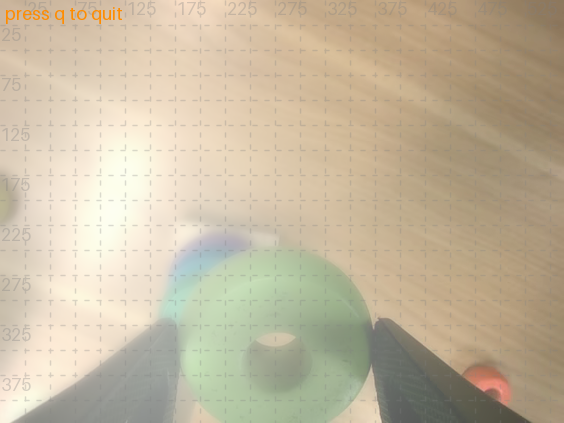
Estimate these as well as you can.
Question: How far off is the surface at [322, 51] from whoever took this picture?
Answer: 26.7 cm

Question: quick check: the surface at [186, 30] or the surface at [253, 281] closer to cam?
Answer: the surface at [253, 281]

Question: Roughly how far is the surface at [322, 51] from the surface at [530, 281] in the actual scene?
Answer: 27.7 cm

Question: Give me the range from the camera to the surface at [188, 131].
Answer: 27.4 cm

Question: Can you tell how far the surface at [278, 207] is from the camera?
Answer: 28.8 cm

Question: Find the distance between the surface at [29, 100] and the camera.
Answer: 26.5 cm

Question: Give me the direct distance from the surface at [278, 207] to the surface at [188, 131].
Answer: 9.5 cm

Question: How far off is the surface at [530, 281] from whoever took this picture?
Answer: 31.0 cm

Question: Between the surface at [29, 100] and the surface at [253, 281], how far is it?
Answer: 28.4 cm

